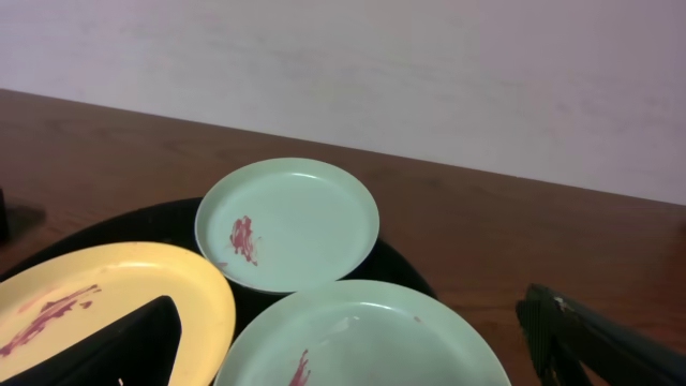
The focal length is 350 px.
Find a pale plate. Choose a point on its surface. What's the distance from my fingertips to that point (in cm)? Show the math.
Where the fingertips would meet: pixel (339, 319), depth ≈ 9.5 cm
Pale plate: pixel (286, 219), depth ≈ 37.8 cm
Forward = object depth − fingertip depth = 37.8 − 9.5 = 28.3 cm
Right of the fingertips ≈ -5.7 cm
Down from the fingertips ≈ -0.5 cm
Distance = √(forward² + right² + down²) = √(28.3² + (-5.7)² + (-0.5)²) = 28.9 cm
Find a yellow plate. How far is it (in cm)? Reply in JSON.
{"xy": [113, 277], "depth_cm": 29.4}
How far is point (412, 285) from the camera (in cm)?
33.2
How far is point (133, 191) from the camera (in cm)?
42.4
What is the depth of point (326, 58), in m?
0.54
